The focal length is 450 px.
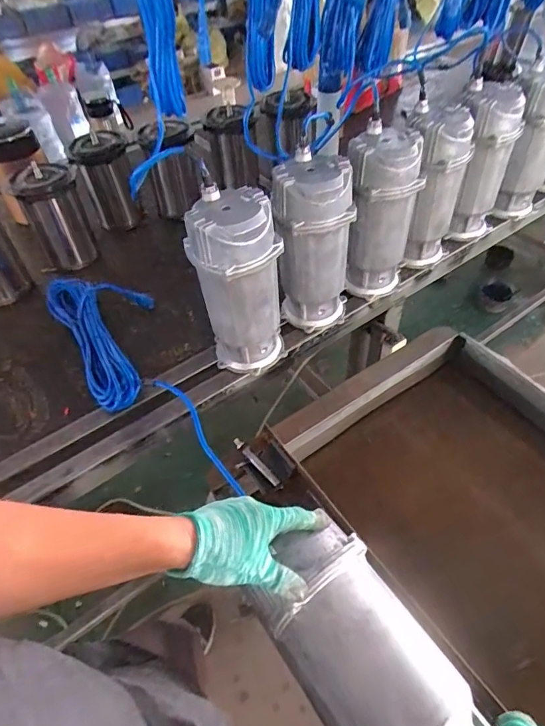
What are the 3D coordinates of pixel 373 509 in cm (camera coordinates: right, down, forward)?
(17.6, 25.6, 77.9)

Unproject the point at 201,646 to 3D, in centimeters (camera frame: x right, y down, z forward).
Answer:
(-19.0, 76.2, 120.9)

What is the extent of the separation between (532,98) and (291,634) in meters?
1.066

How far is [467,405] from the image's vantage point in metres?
0.805

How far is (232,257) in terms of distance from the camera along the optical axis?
24.29 inches

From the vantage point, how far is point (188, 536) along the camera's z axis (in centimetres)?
41.3

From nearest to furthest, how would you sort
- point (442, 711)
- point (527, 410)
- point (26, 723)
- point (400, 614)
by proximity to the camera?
point (26, 723) < point (442, 711) < point (400, 614) < point (527, 410)

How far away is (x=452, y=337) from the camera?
86.2 cm

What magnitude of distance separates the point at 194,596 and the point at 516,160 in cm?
138.9

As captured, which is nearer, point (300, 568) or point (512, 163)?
point (300, 568)

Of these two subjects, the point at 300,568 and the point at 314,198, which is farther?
the point at 314,198

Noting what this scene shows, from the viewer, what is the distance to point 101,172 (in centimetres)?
101.3

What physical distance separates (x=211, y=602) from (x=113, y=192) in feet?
3.659

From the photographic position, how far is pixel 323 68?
3.460 feet

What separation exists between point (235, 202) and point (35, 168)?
1.879 ft

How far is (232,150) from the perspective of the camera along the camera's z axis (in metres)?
1.193

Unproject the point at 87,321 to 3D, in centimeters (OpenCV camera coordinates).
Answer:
(-36.0, -8.1, 86.9)

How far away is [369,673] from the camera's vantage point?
42.2 cm

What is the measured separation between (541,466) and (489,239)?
1.955 ft

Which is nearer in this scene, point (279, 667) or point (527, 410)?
point (527, 410)

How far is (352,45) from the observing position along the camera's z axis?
1013 mm

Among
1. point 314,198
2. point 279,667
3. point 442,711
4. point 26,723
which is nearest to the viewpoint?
point 26,723

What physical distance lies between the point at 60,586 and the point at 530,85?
1159 millimetres
